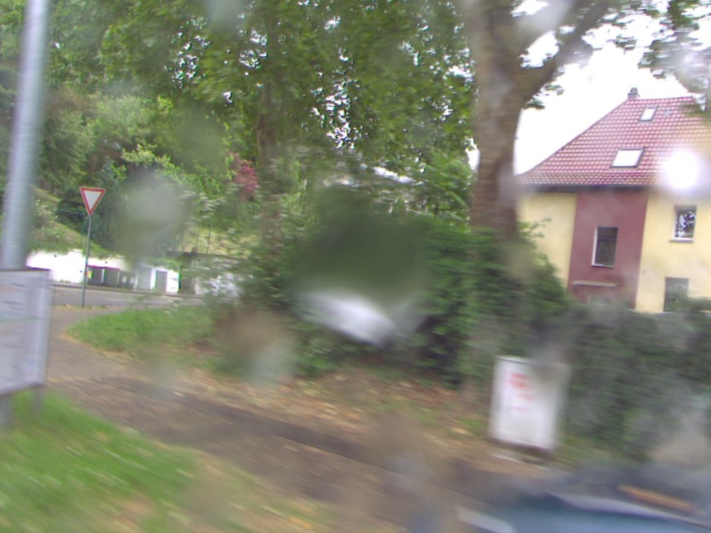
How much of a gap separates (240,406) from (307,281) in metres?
3.24

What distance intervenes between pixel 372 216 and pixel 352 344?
1951 millimetres

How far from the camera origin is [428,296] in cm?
905

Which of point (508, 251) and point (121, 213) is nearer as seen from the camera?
point (508, 251)

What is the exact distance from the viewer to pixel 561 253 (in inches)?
1165

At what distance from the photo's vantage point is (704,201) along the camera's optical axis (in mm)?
25919

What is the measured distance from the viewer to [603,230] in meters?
28.6

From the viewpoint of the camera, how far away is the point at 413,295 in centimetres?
1056

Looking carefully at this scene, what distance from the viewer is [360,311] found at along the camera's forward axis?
10.4 metres

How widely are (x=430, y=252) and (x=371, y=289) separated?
994 millimetres

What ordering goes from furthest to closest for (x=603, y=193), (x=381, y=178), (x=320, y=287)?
(x=603, y=193) → (x=381, y=178) → (x=320, y=287)

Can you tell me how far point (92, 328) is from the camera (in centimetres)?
1347

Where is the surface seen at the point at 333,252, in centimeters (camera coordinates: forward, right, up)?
(1041, -30, 19)

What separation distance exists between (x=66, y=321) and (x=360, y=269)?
329 inches

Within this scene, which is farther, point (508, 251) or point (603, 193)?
point (603, 193)

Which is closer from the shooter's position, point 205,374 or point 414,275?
point 414,275

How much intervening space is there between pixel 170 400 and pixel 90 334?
5515 millimetres

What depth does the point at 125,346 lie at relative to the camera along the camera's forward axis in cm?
1166

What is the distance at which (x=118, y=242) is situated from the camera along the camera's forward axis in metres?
39.4

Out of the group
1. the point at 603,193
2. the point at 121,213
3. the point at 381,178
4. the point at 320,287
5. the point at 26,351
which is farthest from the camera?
the point at 121,213

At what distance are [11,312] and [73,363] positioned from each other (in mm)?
4807

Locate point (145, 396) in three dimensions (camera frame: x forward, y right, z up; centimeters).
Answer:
(779, -227, -139)

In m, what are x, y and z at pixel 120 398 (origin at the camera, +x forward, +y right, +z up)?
(7.57, -2.46, -1.37)
